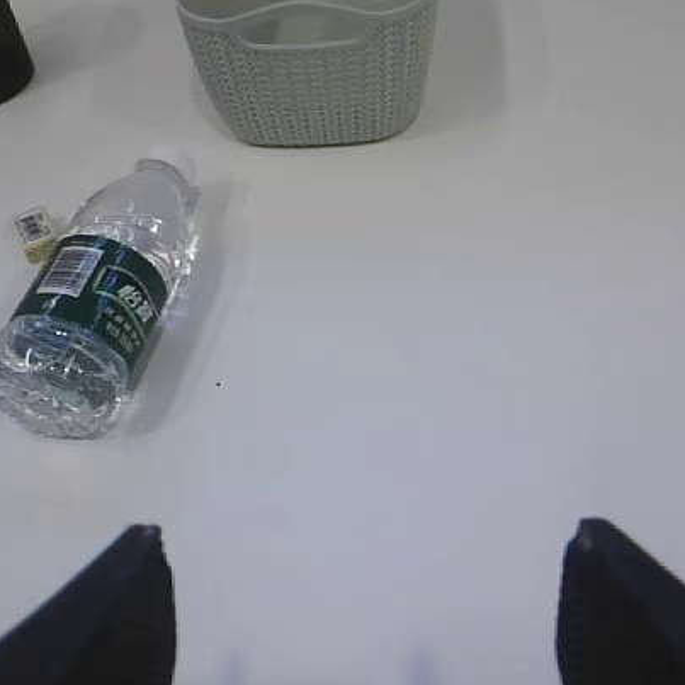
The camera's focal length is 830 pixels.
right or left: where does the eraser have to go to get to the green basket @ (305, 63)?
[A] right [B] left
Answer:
[A] right
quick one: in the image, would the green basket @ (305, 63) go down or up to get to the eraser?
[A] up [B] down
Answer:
[B] down
